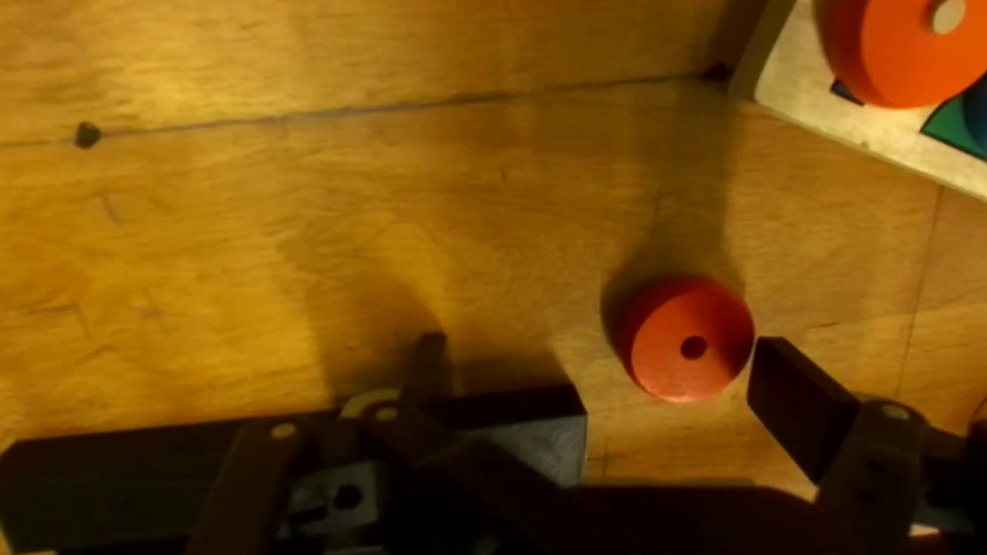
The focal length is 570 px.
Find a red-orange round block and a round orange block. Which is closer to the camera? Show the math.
Red-orange round block: pixel (683, 334), depth ≈ 15.1 cm
Round orange block: pixel (906, 45), depth ≈ 11.7 cm
Comparison: 11.7 < 15.1
Answer: round orange block
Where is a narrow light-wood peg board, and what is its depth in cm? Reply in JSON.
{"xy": [783, 79], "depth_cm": 12.8}
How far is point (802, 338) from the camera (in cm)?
17.0
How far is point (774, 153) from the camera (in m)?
0.147
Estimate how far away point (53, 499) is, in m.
0.144
